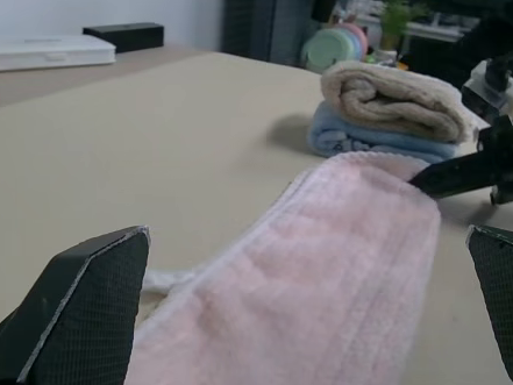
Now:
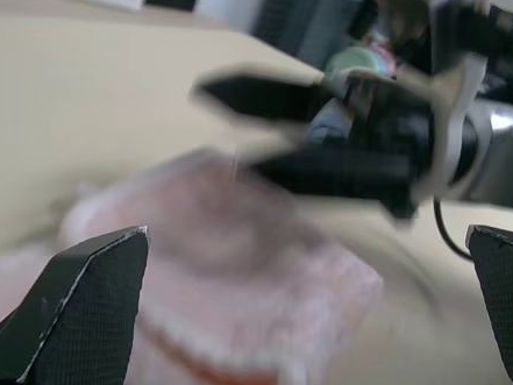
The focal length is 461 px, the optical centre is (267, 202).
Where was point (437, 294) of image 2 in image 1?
hidden
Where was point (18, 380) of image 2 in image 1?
on the gripper
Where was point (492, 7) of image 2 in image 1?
moved
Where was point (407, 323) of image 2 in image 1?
[468, 306]
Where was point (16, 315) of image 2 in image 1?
on the gripper
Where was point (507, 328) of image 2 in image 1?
on the gripper
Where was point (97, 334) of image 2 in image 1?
on the gripper
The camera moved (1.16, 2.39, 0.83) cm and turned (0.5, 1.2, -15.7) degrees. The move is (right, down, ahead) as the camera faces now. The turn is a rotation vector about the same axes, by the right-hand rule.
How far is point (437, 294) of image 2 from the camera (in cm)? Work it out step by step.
Match in image 1: hidden, so can't triangulate
Depth by eye: about 31.6 cm
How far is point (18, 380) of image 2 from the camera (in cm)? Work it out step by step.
Match in image 1: it moves with the camera, so can't triangulate
Depth by eye: about 5.5 cm
